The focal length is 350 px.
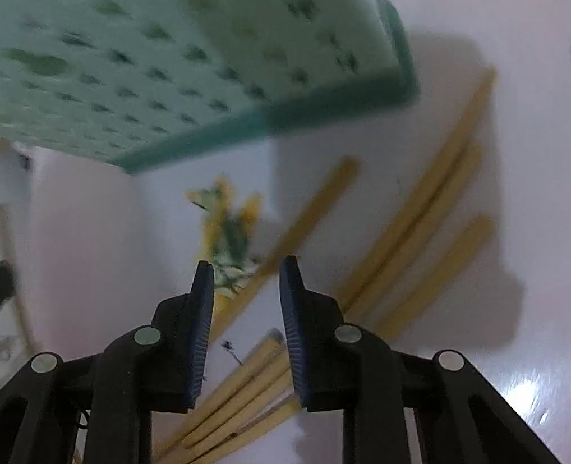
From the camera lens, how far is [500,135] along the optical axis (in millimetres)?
109

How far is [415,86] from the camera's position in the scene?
0.411 ft

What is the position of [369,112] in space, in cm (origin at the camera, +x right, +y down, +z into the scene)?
(3.6, -4.9, 13.7)

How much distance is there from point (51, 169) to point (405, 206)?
0.36 m

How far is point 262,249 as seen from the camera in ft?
0.55

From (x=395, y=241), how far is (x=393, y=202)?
0.02 m

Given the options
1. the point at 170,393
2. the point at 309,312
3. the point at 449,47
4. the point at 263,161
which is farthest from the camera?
the point at 263,161

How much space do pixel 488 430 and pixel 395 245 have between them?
0.277 feet

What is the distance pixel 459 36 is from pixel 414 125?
4.6cm

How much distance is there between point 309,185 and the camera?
0.505 ft

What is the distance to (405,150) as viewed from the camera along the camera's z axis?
5.12 inches

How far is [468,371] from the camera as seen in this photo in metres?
0.07

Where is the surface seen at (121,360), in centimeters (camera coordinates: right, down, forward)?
(-3.7, 3.1, 7.0)

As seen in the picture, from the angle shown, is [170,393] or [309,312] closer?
[170,393]

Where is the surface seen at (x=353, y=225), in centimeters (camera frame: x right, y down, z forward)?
(2.9, -0.2, 14.4)

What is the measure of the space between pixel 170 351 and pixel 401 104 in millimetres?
122

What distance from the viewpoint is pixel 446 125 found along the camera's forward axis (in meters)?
0.12

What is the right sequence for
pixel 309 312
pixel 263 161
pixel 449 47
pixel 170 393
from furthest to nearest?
pixel 263 161
pixel 449 47
pixel 309 312
pixel 170 393

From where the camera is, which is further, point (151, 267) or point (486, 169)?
point (151, 267)

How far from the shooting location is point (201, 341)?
0.300ft

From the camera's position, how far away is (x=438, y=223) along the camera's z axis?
12.3 centimetres

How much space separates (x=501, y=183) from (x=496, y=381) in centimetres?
7.6

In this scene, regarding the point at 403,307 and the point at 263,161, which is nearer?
the point at 403,307
